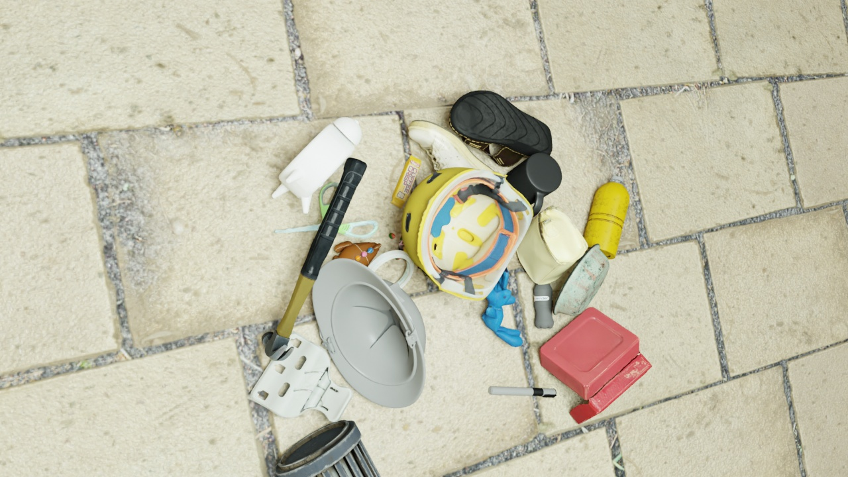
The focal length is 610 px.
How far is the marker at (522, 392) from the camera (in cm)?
114.6
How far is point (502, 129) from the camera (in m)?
1.105
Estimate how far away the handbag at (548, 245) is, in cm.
112.3
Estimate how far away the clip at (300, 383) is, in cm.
98.0
